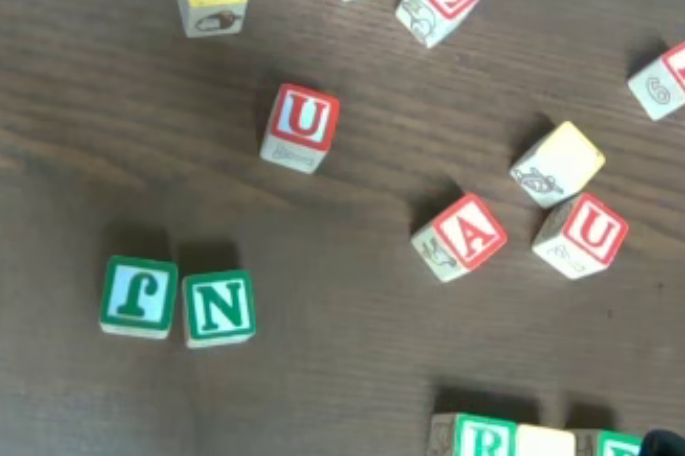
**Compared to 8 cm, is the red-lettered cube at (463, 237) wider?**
no

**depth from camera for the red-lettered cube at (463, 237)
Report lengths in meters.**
0.332 m

